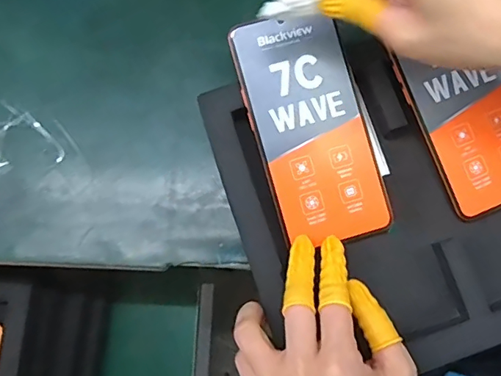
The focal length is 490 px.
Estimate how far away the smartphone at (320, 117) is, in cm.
33.6
